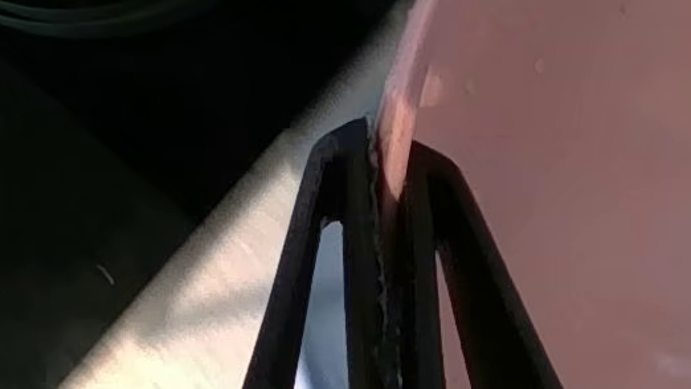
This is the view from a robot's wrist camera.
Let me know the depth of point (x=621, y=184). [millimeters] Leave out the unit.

177

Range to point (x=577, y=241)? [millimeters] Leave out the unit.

172

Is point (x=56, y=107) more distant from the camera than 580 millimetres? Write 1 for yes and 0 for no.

0

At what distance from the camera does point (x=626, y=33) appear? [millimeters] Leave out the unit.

171

